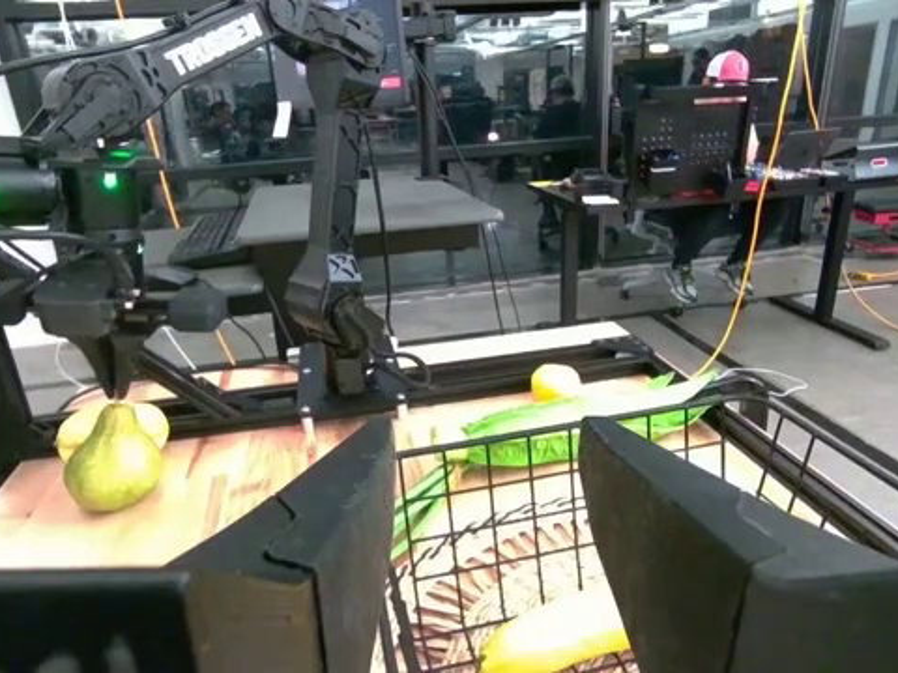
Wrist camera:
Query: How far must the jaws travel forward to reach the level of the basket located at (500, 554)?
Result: 27.8 centimeters
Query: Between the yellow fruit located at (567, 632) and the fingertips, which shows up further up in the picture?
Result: the fingertips
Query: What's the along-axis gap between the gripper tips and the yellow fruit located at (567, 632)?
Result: 17.4 centimeters
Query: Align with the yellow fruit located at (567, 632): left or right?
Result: right
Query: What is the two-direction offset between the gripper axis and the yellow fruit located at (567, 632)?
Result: right: 6.4 centimeters; down: 23.2 centimeters
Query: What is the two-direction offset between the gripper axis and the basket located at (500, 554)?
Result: right: 3.5 centimeters; down: 26.3 centimeters
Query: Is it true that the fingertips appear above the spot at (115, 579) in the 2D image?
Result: yes
